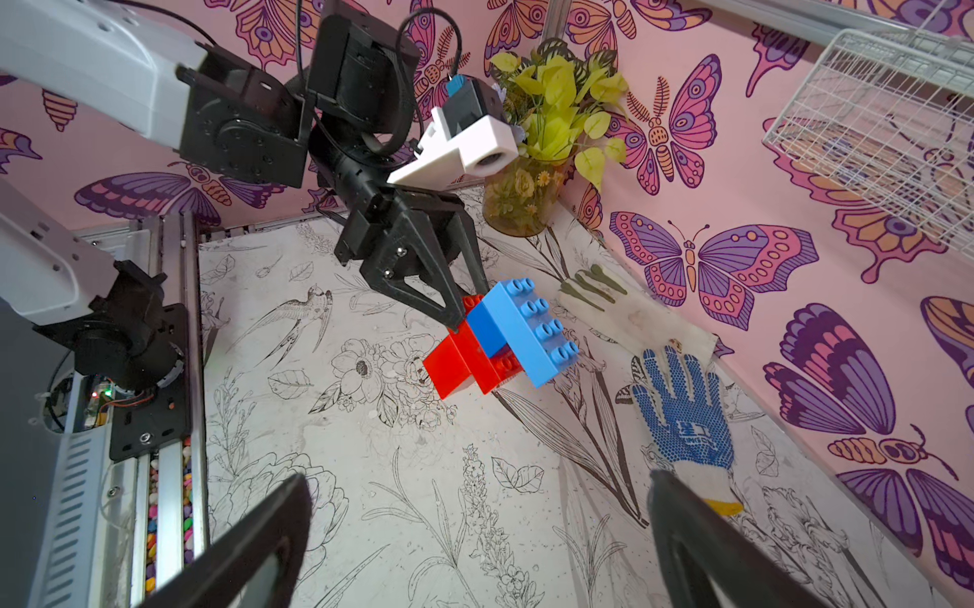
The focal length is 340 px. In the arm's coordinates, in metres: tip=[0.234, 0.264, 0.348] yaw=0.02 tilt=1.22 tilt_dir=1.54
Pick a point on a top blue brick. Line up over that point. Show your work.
Top blue brick: at (512, 313)
Spot straight below the gripper: (439, 601)
Offset right in the picture ≈ 0.025 m
Offset up in the picture ≈ 0.111 m
Picture right, in the arm's axes = (cos(yaw), sin(yaw)) = (cos(0.02), sin(0.02)) = (1.000, 0.020)
Picture up, in the arm's axes = (-sin(yaw), cos(yaw)) = (-0.020, 1.000)
Move = offset right × picture right + offset up × picture up = 0.025 × (1.000, 0.020) + 0.111 × (-0.020, 1.000) = (0.023, 0.112) m
New position = tip + move = (0.234, 0.264) + (0.023, 0.112) = (0.257, 0.376) m
Distance to move = √(0.023² + 0.112²) = 0.114 m
Lined up before moving (within 0.02 m)? 0.114 ≥ 0.02, so no
